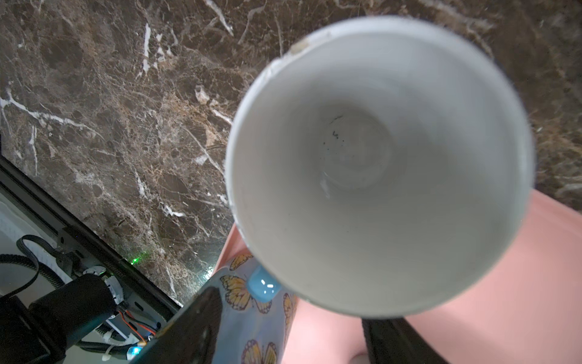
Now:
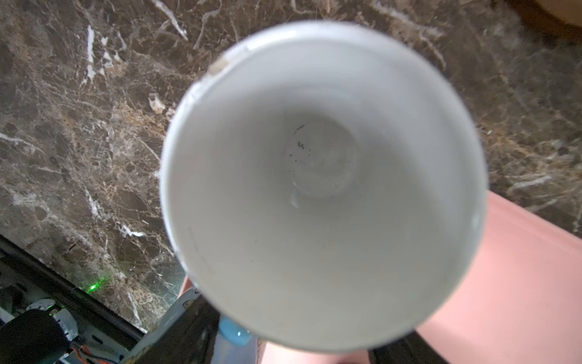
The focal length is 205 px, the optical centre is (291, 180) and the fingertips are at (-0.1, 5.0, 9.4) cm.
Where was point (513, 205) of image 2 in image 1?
[563, 206]
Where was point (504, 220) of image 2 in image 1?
[549, 221]
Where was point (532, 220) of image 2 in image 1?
[580, 223]
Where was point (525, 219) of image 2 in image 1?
[576, 222]
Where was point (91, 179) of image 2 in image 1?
[140, 162]
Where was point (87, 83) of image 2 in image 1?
[142, 75]
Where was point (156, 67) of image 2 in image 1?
[203, 61]
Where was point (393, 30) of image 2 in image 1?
[438, 23]
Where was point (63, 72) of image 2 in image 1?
[122, 66]
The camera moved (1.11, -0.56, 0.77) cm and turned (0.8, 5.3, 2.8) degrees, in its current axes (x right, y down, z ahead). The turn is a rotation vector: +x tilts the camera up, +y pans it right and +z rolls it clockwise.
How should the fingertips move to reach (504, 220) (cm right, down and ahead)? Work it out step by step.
In image 1: (549, 221)
Lens distortion: small, but non-square pixels can throw off triangulation
Depth by eye: about 13.6 cm
Right of the camera: about 14.3 cm
Down from the camera: about 2.5 cm
From the fingertips = (right, down, depth) - fingertips = (14.3, 2.5, 13.6) - (-0.1, 5.0, 9.4) = (14.4, -2.5, 4.2) cm
Would the fingertips close on that exact spot? no
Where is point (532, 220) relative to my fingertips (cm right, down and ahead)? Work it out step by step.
In image 1: (580, 223)
Lens distortion: small, but non-square pixels can throw off triangulation
Depth by eye: about 12.5 cm
Right of the camera: about 14.8 cm
Down from the camera: about 2.3 cm
From the fingertips = (right, down, depth) - fingertips = (14.8, 2.3, 12.5) - (-0.1, 5.0, 9.4) = (14.9, -2.7, 3.1) cm
Would the fingertips close on that exact spot? no
